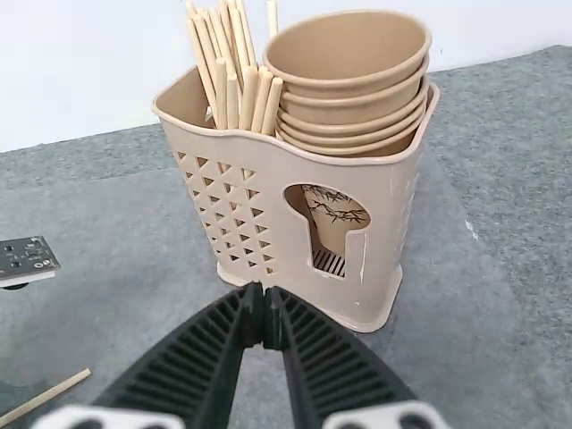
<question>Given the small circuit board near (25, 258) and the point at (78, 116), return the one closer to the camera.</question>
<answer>Pretty sure it's the small circuit board near (25, 258).</answer>
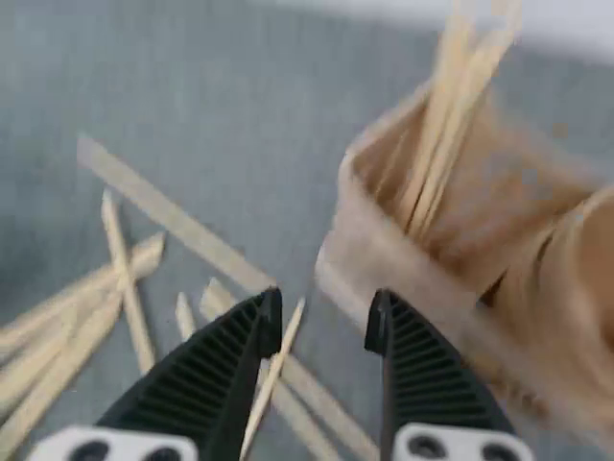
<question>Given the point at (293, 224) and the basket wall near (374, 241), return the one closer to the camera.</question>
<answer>Pretty sure it's the basket wall near (374, 241).</answer>
